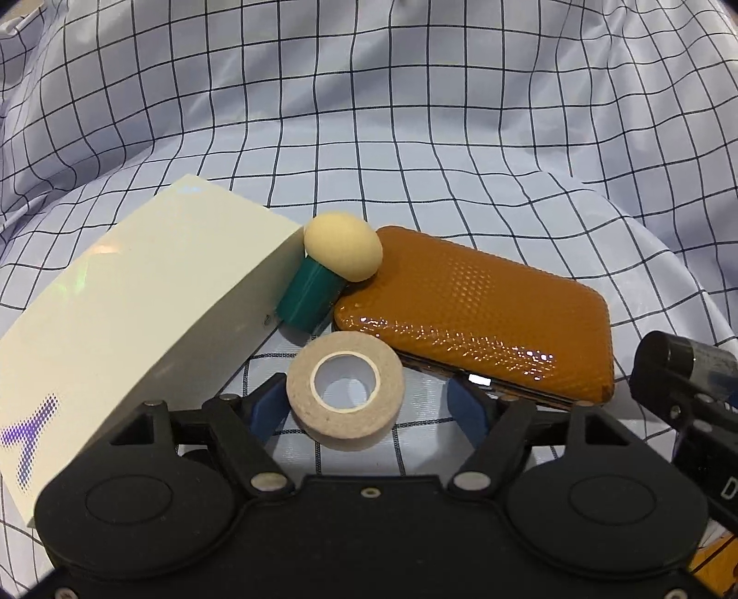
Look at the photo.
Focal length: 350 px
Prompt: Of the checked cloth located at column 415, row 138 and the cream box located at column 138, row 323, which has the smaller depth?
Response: The cream box.

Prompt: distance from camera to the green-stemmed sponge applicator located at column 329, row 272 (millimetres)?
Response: 154 mm.

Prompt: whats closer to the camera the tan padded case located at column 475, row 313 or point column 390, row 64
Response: The tan padded case located at column 475, row 313.

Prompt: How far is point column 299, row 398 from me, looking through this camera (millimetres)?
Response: 122 mm.

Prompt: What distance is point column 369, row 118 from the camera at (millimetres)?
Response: 292 mm.

